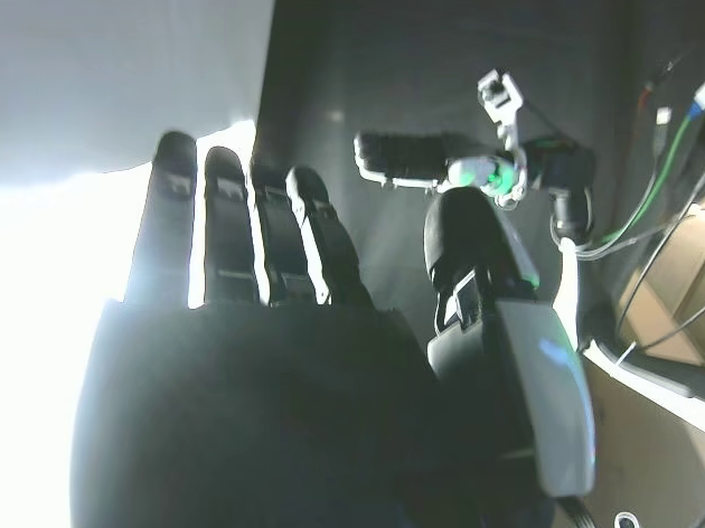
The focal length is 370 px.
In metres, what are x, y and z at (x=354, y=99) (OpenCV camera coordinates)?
(0.004, -0.350, 0.815)

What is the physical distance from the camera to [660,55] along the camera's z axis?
0.777 meters

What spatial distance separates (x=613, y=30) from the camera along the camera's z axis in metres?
0.770

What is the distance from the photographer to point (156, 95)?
48.7 centimetres

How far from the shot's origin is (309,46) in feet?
2.592

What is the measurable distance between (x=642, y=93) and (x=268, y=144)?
815mm

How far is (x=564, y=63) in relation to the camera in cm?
78.4

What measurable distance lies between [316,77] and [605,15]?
614 millimetres

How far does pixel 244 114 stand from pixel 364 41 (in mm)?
316

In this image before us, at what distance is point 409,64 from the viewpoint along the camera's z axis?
796 millimetres

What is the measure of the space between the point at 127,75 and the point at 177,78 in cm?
7.9

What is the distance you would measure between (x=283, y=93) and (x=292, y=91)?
1.9 centimetres

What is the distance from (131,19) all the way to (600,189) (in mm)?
910

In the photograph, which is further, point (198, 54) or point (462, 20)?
point (462, 20)

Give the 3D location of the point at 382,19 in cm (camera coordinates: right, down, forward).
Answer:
(6.0, -49.6, 77.9)

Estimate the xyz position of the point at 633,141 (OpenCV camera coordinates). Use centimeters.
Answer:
(62.7, -27.4, 81.4)

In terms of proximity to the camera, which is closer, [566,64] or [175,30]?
[175,30]

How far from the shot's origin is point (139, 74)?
0.458 metres

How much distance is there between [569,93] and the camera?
0.795 metres

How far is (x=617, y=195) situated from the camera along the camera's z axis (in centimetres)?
83.3
